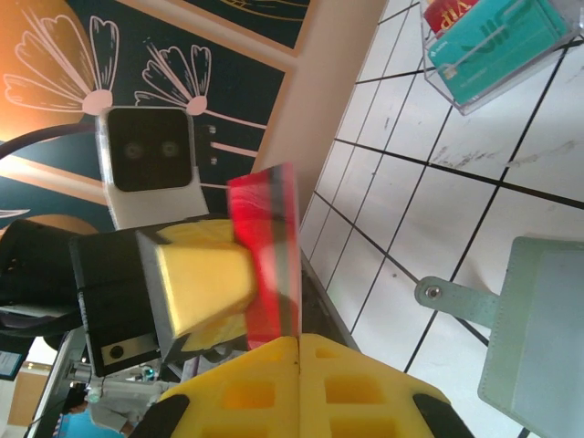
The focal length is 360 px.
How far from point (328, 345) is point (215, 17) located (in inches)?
26.59

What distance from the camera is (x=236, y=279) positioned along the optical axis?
0.122 metres

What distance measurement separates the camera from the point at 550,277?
0.198m

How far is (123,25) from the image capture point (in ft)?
1.964

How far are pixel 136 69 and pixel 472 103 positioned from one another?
21.79 inches

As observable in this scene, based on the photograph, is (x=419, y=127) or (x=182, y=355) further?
(x=419, y=127)

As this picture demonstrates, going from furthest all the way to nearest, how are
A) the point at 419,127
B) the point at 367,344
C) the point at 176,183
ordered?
the point at 419,127 > the point at 367,344 > the point at 176,183

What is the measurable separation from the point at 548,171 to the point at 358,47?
0.516 m

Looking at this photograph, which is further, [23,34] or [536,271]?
[23,34]

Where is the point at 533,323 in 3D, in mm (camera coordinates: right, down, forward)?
(135, 56, 200)

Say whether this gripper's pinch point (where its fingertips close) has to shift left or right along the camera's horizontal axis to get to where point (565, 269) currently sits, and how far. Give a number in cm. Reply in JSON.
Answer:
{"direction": "right", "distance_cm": 14.5}

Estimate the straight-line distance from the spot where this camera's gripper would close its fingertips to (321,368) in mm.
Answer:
22

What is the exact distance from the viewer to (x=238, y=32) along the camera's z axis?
0.634 metres

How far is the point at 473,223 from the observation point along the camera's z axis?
0.274 meters

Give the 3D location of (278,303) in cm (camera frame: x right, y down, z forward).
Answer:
(-0.4, 2.4, 10.8)

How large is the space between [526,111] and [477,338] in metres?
0.163

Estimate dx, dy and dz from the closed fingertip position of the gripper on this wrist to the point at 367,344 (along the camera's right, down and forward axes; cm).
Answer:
(7.4, 8.8, 26.9)

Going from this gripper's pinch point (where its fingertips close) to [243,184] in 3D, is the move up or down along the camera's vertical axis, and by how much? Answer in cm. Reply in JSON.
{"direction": "up", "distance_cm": 4.7}

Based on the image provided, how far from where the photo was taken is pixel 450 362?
256 mm

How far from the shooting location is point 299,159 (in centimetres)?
71.2

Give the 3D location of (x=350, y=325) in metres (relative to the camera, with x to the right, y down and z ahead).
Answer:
(0.066, 0.114, 0.401)

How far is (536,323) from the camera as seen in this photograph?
0.198 meters

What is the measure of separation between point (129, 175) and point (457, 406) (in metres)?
0.249

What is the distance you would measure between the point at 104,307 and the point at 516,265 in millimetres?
233

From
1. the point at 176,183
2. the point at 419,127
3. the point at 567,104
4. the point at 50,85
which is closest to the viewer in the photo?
the point at 176,183

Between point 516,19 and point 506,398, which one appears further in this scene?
point 516,19

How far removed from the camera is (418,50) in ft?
1.425
